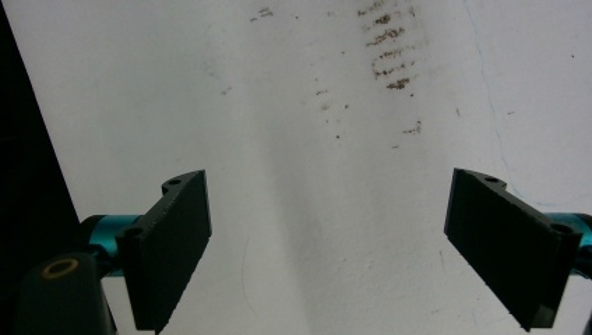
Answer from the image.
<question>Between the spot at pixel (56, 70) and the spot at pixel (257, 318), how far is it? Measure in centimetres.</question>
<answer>21.9</answer>
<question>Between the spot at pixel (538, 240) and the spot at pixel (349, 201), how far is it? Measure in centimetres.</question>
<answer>14.9</answer>
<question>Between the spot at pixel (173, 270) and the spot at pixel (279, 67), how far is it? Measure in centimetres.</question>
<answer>16.2</answer>
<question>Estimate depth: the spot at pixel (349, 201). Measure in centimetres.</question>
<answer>21.5</answer>
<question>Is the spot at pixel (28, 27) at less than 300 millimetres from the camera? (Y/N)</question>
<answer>Y</answer>
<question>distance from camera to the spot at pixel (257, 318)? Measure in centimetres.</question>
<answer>21.8</answer>
